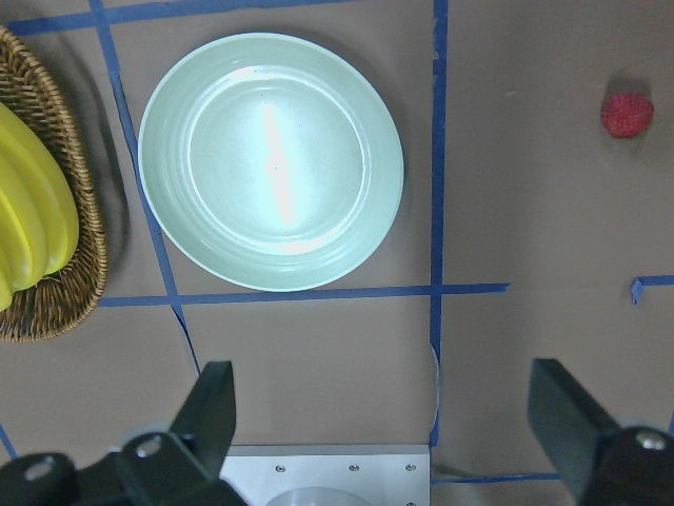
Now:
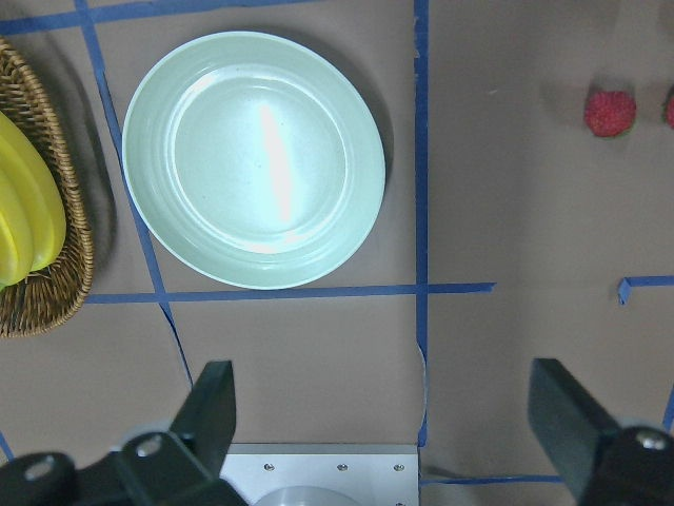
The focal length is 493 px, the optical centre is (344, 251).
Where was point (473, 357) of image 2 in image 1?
[486, 358]
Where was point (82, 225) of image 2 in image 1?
[97, 228]
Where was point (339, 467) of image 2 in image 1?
[351, 468]
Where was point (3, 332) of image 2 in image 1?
[14, 337]
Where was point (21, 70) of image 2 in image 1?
[37, 71]
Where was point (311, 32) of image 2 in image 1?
[329, 33]
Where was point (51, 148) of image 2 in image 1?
[64, 150]
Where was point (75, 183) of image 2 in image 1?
[90, 186]
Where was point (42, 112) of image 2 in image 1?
[57, 114]
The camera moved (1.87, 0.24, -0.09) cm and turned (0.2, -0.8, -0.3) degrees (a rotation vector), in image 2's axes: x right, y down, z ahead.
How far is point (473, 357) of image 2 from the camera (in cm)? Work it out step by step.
Match in image 1: (486, 358)
Lens distortion: small
With the camera's turn undone = (486, 358) rotated by (-0.2, 0.8, 0.3) degrees = (493, 361)
Disparity in x = 493 - 473 = 20 px
Pixels from centre = 493 - 344 = 149 px
Depth = (focal length × move right - pixels from centre × move ahead) / disparity = (493 × 1.87 - 149 × (-0.09)) / 20 = (921.91 - (-13.41)) / 20 = 935.32 / 20 = 46.8 cm
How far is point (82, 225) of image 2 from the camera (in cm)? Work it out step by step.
Match in image 1: (97, 228)
Lens distortion: small
With the camera's turn undone = (97, 228) rotated by (-0.2, 0.8, 0.3) degrees = (106, 229)
Disparity in x = 106 - 82 = 24 px
Pixels from centre = 106 - 344 = -238 px
Depth = (focal length × move right - pixels from centre × move ahead) / disparity = (493 × 1.87 - (-238) × (-0.09)) / 24 = (921.91 - 21.42) / 24 = 900.49 / 24 = 37.5 cm
